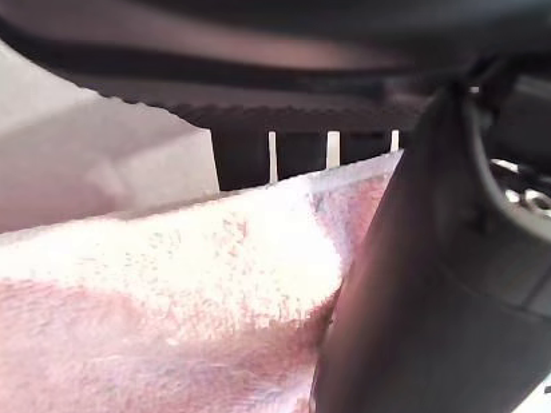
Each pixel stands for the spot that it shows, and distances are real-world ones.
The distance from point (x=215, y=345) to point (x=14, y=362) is 69 mm.
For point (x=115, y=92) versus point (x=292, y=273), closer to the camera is point (x=115, y=92).
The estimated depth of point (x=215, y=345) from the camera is 136 mm.
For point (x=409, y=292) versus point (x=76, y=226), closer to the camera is point (x=409, y=292).
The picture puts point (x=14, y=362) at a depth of 149 mm.
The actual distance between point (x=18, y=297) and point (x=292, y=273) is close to 89 mm.
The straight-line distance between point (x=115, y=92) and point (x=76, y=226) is 79 mm.
